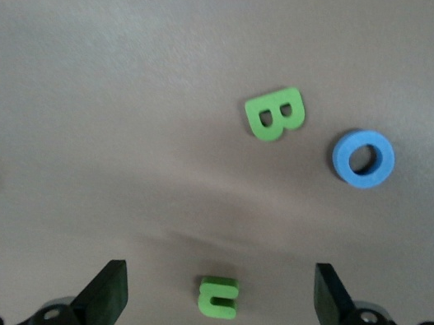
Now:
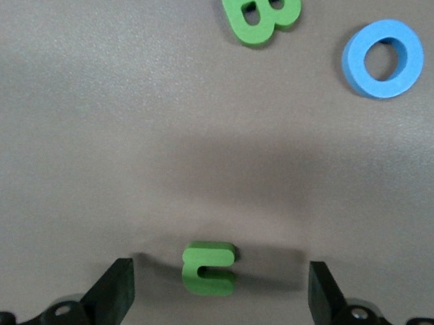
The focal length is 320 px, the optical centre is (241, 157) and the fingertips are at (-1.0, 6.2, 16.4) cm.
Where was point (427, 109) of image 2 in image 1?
[393, 199]
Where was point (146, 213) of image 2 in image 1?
[167, 255]
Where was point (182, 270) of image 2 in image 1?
[199, 298]
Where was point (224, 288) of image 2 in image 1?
[229, 313]
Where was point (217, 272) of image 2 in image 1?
[225, 300]
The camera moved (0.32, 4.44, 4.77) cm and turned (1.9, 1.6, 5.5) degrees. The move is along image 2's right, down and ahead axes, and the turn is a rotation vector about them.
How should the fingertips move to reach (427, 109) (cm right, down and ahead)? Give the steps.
Match in image 1: (393, 199)
Lens distortion: small
With the camera's turn undone = (393, 199) rotated by (-1.9, -1.6, -5.5) degrees = (387, 195)
Parallax in y = 195 − 109 = 86 px
Pixels from centre = 195 − 157 = 38 px
Depth = (focal length × move down − pixels from centre × move ahead) / parallax = (320 × 4.44 − 38 × 4.77) / 86 = (1420.8 − 181.26) / 86 = 1239.54 / 86 = 14.4 cm
Right of the camera = (x − centre x) × depth / focal length = (427 − 241) × 14.4 / 320 = 8.4 cm
Down from the camera = (y − centre y) × depth / focal length = (109 − 157) × 14.4 / 320 = -2.2 cm
Offset = (right, down, depth) − fingertips = (8.4, -2.2, 14.4) − (-1.0, 6.2, 16.4) = (9.4, -8.4, -2.0) cm
Would the fingertips close on that exact spot? no
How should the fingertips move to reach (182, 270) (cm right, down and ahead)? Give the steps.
Match in image 1: (199, 298)
Lens distortion: small
With the camera's turn undone = (199, 298) rotated by (-1.9, -1.6, -5.5) degrees = (204, 315)
Parallax in y = 315 − 270 = 45 px
Pixels from centre = 315 − 157 = 158 px
Depth = (focal length × move down − pixels from centre × move ahead) / parallax = (320 × 4.44 − 158 × 4.77) / 45 = (1420.8 − 753.66) / 45 = 667.14 / 45 = 14.8 cm
Right of the camera = (x − centre x) × depth / focal length = (182 − 241) × 14.8 / 320 = -2.7 cm
Down from the camera = (y − centre y) × depth / focal length = (270 − 157) × 14.8 / 320 = 5.2 cm
Offset = (right, down, depth) − fingertips = (-2.7, 5.2, 14.8) − (-1.0, 6.2, 16.4) = (-1.7, -1.0, -1.6) cm
Would the fingertips close on that exact spot? maybe
